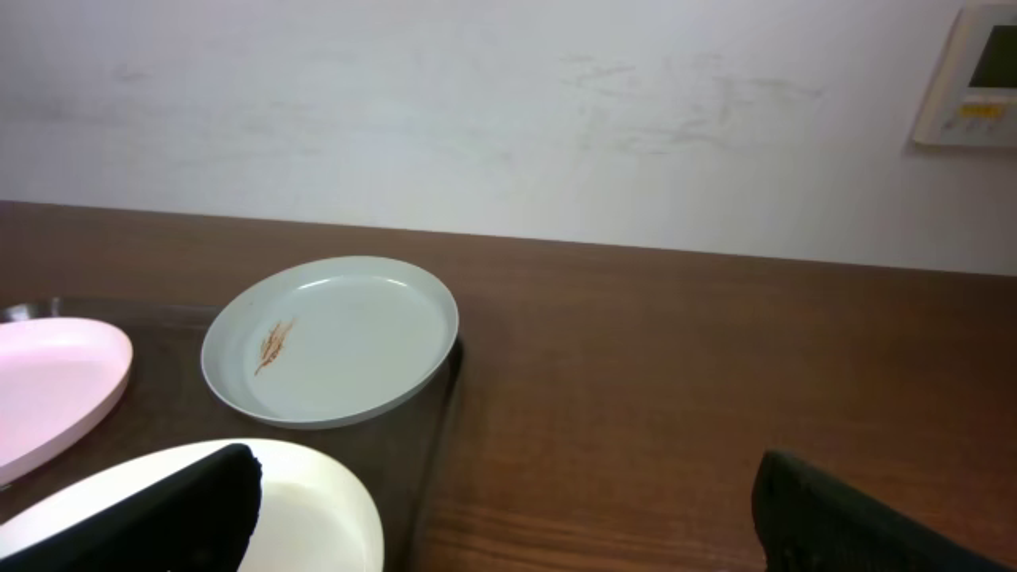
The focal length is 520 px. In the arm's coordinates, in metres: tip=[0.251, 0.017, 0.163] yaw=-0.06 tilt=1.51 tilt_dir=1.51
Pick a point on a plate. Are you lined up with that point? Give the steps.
Plate: at (329, 342)
Going straight down, the gripper lands: below the image
Gap right in the image: about -0.136 m
Gap up in the image: about 0.270 m
Image right, in the arm's axes = (cos(yaw), sin(yaw)) = (cos(-0.06), sin(-0.06)) = (0.998, -0.060)
Image up, in the arm's axes = (-sin(yaw), cos(yaw)) = (0.060, 0.998)
Move = gap right * image right + gap up * image up = -0.136 * (0.998, -0.060) + 0.270 * (0.060, 0.998) = (-0.120, 0.278) m
Target = tip + move = (0.251, 0.017) + (-0.120, 0.278) = (0.131, 0.295) m
Length of the move = sqrt((-0.120)^2 + 0.278^2) = 0.303 m
Lined up (within 0.02 m)? 0.303 >= 0.02, so no
